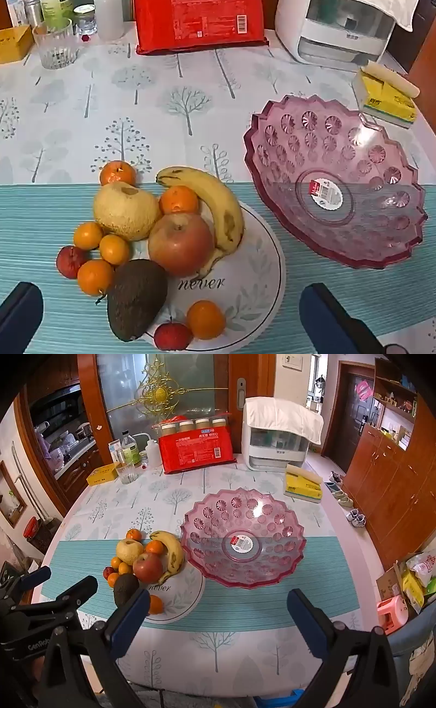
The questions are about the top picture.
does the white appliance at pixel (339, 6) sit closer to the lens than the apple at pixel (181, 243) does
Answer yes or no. no
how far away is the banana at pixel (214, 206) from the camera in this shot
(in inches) 14.0 inches
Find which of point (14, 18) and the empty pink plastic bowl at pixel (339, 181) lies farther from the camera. point (14, 18)
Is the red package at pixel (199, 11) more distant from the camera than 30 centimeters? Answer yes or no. yes
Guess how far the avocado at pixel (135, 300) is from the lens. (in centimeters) 25.1 centimeters
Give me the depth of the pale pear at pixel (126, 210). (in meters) 0.296 meters
